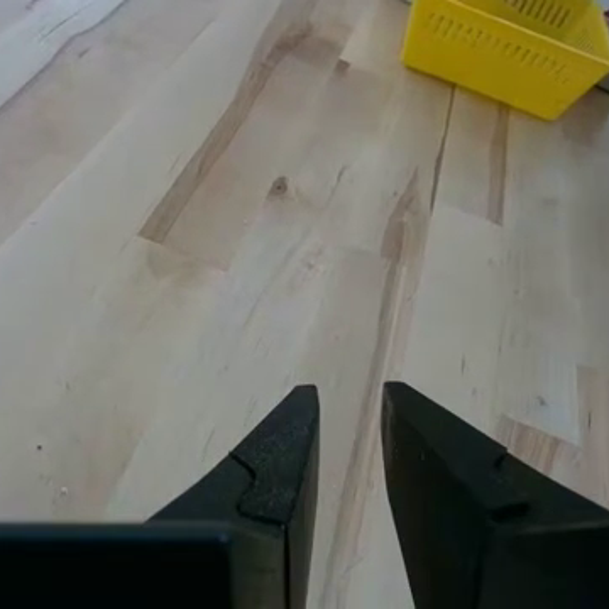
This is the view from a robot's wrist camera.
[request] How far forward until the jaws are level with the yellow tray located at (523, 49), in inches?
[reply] 12.4 in along the approach axis.
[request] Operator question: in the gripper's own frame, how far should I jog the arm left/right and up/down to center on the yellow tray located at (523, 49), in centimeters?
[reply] Aligning the claw with the yellow tray located at (523, 49) in the tool frame takes 14.1 cm right and 9.6 cm up.
